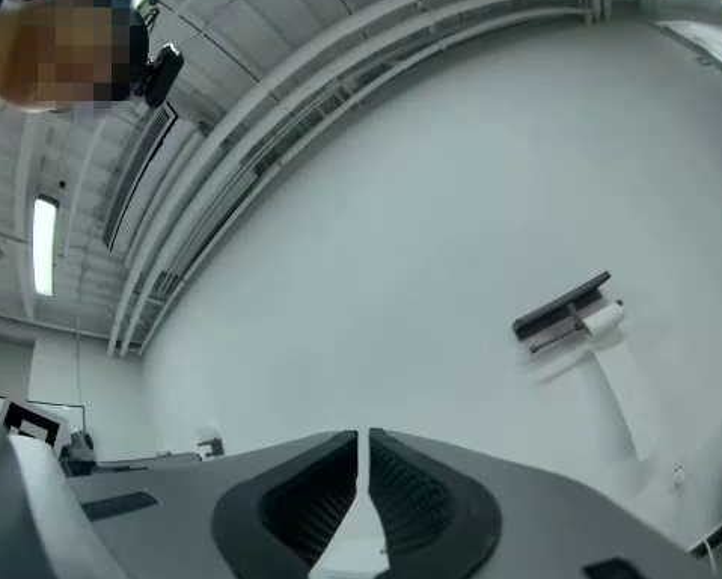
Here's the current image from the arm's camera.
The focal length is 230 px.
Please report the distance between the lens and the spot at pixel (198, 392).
1.25 metres

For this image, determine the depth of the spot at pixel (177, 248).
1.56 metres

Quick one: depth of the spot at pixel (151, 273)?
1.53 metres

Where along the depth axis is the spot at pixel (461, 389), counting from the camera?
0.58 metres

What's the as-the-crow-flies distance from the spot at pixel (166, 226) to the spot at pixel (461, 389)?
2.07 metres

